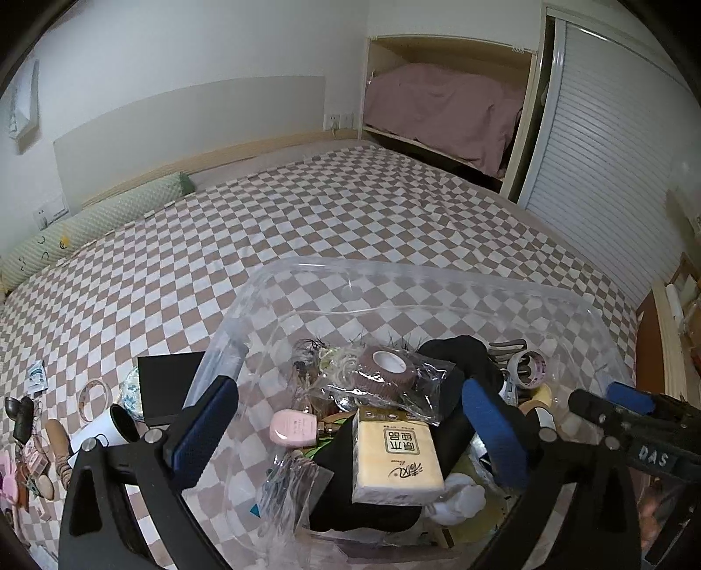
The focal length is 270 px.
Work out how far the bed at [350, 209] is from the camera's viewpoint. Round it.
71cm.

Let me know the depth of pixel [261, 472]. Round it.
28cm.

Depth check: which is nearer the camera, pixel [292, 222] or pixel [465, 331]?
Pixel [465, 331].

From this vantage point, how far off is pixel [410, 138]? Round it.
101cm.

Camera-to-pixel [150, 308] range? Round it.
44cm.

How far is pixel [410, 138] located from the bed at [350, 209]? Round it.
61cm.

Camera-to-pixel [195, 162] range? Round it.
83cm.

